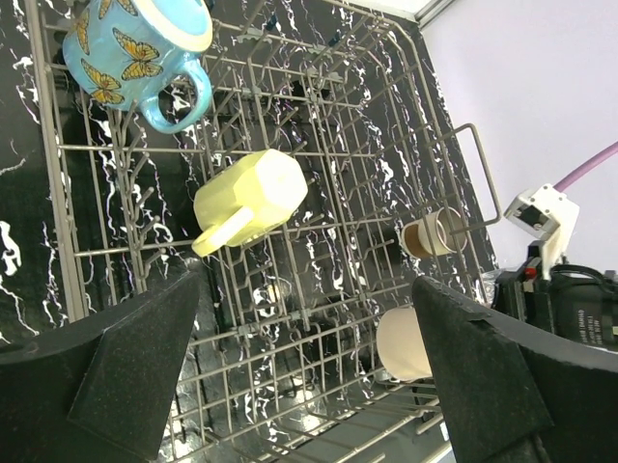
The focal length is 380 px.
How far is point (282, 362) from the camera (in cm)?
48.3
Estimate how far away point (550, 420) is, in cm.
6.6
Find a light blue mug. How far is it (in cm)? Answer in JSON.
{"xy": [127, 47], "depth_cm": 30.5}
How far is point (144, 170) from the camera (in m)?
0.444
